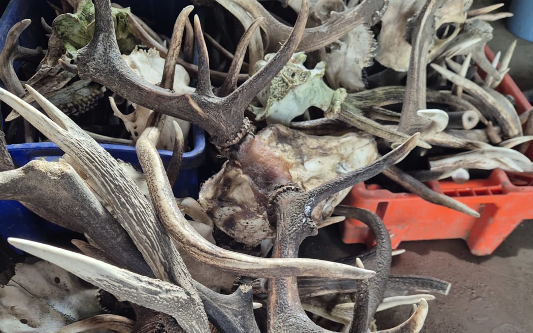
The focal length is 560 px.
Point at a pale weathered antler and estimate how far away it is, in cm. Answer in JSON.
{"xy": [210, 248], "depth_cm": 73.0}
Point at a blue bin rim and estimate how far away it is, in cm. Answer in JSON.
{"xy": [54, 151], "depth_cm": 93.2}
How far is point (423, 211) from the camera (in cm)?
117.7
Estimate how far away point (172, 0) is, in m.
1.278
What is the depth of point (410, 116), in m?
1.068
